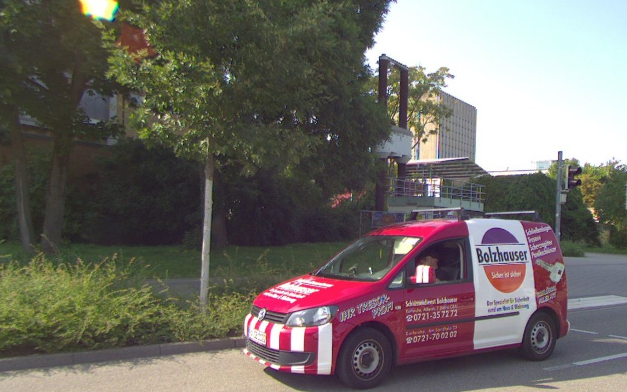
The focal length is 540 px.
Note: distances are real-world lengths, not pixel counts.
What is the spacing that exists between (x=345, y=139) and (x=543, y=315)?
11.3m

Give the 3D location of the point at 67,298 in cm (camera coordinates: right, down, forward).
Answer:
(-305, 123, 689)

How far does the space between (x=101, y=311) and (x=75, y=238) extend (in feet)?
58.0

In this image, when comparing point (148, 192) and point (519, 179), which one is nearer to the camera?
point (148, 192)

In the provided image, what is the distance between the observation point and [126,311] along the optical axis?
6905 mm

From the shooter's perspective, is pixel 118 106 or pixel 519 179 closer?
pixel 118 106

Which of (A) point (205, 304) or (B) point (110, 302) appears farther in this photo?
(A) point (205, 304)

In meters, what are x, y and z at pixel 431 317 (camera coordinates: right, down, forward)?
(1.29, 1.26, 5.77)

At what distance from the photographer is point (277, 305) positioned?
19.1 ft

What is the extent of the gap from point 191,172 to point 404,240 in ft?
64.1

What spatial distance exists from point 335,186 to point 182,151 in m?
11.9

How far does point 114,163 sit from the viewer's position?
85.9 ft

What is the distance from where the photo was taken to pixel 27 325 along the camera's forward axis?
6.37m

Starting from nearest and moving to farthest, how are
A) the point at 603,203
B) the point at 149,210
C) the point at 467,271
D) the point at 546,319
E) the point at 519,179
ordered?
1. the point at 467,271
2. the point at 546,319
3. the point at 149,210
4. the point at 603,203
5. the point at 519,179

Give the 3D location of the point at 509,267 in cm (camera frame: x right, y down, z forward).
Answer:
(239, 84, 645)

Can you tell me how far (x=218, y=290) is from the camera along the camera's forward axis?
8.26 meters

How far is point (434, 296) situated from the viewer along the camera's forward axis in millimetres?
5819

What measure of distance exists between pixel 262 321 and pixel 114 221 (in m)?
21.4

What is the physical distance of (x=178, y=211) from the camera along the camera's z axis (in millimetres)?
25972

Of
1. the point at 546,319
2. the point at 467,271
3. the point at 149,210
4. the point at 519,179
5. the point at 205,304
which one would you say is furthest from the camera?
the point at 519,179

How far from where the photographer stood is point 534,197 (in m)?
42.2

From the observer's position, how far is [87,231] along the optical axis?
23.1 meters

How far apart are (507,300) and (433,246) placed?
3.51 feet
